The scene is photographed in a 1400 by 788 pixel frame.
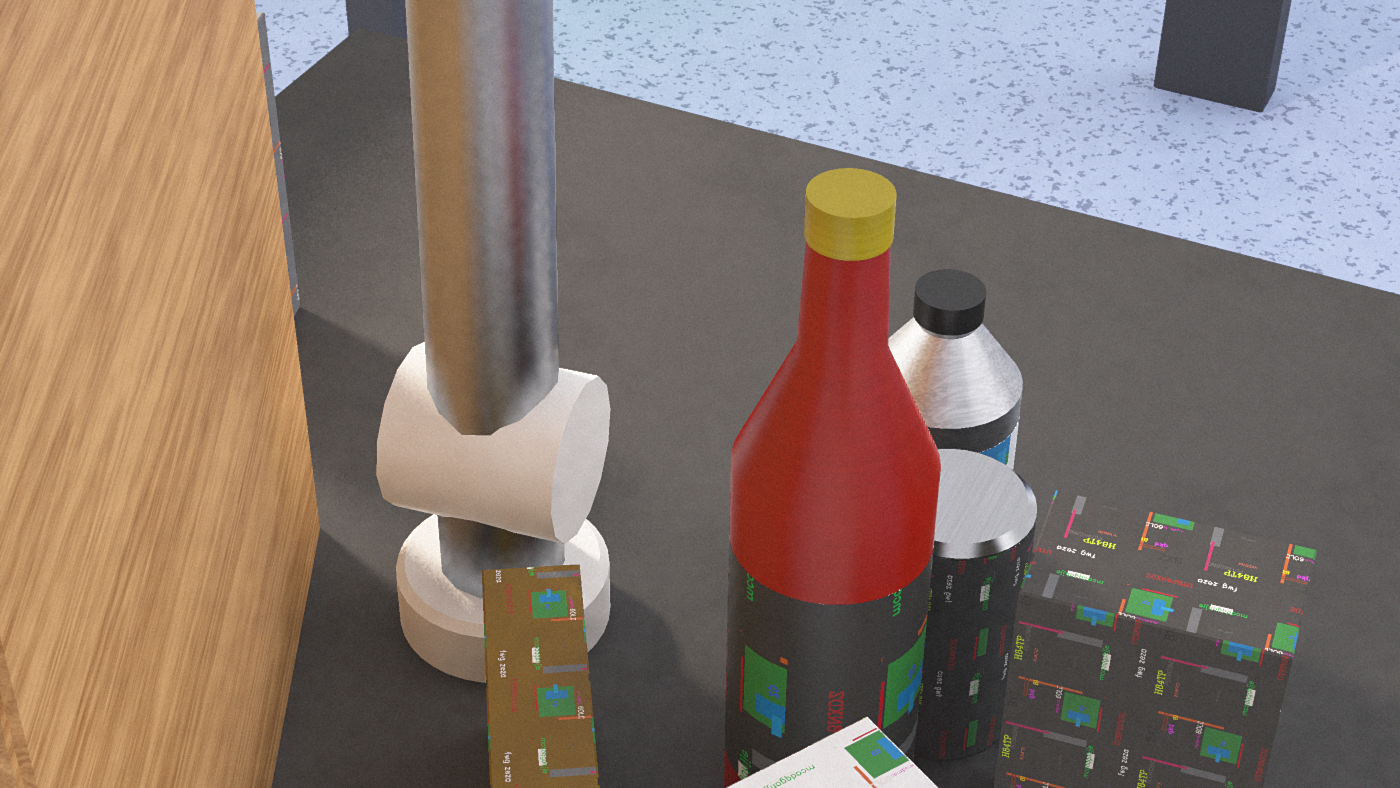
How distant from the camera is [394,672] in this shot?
39.88 inches

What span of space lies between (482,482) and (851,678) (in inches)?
7.29

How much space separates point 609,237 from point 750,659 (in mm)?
457

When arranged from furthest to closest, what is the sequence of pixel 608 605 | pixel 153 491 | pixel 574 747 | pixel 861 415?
pixel 608 605
pixel 574 747
pixel 861 415
pixel 153 491

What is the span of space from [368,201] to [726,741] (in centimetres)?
49.8

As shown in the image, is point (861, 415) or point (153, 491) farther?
point (861, 415)

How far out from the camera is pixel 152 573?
742 millimetres

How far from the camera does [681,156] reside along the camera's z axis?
1.345 meters

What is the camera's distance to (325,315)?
122.0 cm

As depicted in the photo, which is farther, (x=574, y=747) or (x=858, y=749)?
(x=574, y=747)

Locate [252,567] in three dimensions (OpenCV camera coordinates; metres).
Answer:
(-0.177, 0.069, 0.916)

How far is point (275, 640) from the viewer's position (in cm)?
96.9

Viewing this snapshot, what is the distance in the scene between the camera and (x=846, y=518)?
2.651 ft

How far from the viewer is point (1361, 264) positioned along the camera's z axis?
2.556m

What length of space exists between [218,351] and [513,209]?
12.4cm

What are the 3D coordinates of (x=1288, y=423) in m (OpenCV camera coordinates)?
(0.293, 0.015, 1.155)

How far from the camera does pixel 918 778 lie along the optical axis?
0.738m

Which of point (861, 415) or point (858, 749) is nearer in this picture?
point (858, 749)

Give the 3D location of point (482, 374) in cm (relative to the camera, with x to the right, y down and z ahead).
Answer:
(-8.7, -0.8, 92.7)

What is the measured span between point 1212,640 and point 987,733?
17.8cm

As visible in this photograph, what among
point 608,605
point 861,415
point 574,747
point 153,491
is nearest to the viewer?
point 153,491

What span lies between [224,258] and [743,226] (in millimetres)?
478

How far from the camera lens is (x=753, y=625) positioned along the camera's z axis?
0.856 meters
